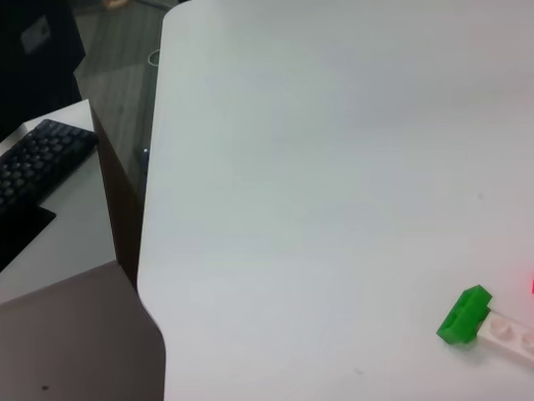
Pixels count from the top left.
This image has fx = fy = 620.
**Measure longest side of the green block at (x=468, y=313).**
3.4 cm.

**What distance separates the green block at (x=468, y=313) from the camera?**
32.4 cm.

